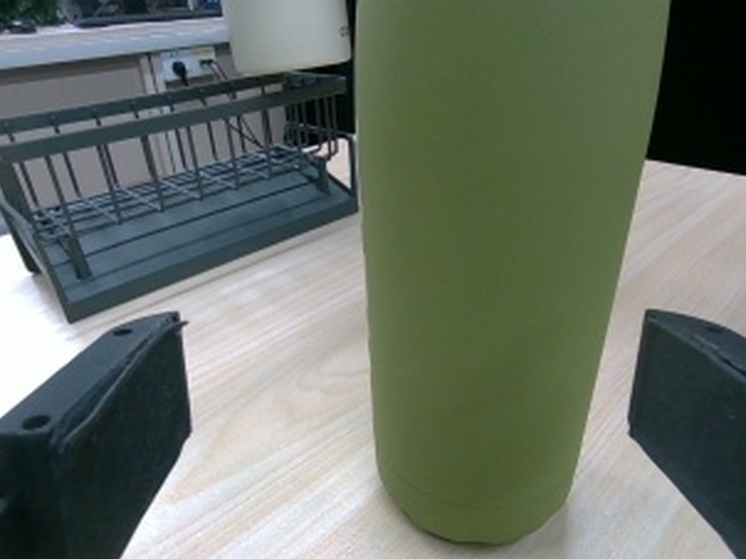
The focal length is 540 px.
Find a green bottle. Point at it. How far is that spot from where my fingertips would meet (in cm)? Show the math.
Where the fingertips would meet: at (416, 327), depth ~ 11.2 cm
Green bottle: at (507, 87), depth ~ 10.0 cm
Forward = object depth - fingertip depth = 10.0 - 11.2 = -1.2 cm
Right of the fingertips ~ 1.6 cm
Down from the fingertips ~ -4.5 cm
Straight-line distance = sqrt(forward**2 + right**2 + down**2) = sqrt((-1.2)**2 + 1.6**2 + (-4.5)**2) = 4.9 cm
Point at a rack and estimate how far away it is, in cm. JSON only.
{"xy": [129, 196], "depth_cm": 37.9}
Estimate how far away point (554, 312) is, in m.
0.124
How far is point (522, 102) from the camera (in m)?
0.101
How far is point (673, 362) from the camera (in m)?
0.087
